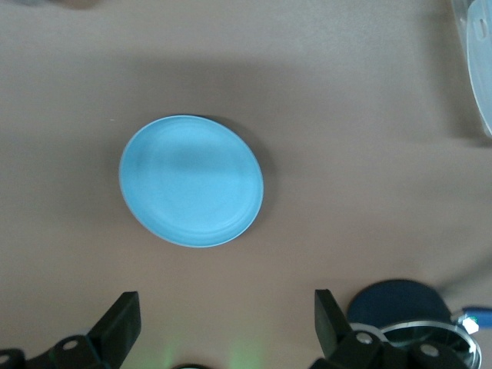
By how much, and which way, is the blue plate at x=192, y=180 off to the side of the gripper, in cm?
left 6.7cm
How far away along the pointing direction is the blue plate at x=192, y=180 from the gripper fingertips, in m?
approx. 0.277m
